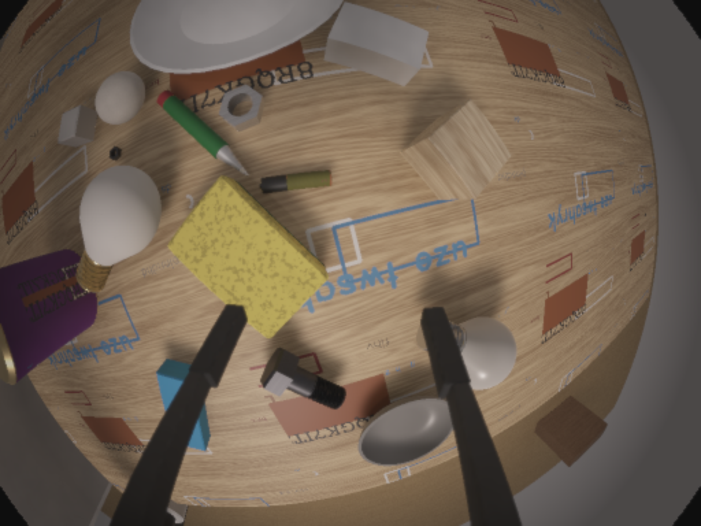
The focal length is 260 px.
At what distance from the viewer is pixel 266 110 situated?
0.473 feet

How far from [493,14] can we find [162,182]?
345mm

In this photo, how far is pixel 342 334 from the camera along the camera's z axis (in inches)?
7.30

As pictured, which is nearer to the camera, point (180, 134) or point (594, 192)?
point (180, 134)

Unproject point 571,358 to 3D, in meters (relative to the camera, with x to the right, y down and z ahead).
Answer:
(0.325, 0.140, 0.263)

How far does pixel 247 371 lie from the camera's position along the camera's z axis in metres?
0.179

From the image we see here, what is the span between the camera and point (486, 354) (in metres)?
0.152

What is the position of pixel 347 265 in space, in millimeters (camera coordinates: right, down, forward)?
(-2, 1, 175)

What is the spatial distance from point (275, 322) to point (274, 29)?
20.2 centimetres

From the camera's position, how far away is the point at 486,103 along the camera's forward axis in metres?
0.168

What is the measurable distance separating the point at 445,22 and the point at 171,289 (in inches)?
12.39

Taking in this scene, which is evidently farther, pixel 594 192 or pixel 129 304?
pixel 594 192

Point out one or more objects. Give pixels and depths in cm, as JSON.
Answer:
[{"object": "bolt", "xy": [300, 382], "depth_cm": 16.1}, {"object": "sponge", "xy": [247, 256], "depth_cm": 13.6}, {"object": "marker", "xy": [199, 129], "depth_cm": 12.8}, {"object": "battery", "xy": [296, 181], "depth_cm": 14.8}, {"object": "nut", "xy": [238, 99], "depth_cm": 13.4}, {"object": "bulb", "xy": [482, 349], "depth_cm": 15.4}]

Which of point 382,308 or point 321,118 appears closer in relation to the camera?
point 321,118

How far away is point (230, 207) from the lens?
0.423 ft

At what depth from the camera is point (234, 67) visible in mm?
132

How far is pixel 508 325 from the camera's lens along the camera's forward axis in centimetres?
21.6

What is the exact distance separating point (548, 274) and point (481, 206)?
0.398 feet
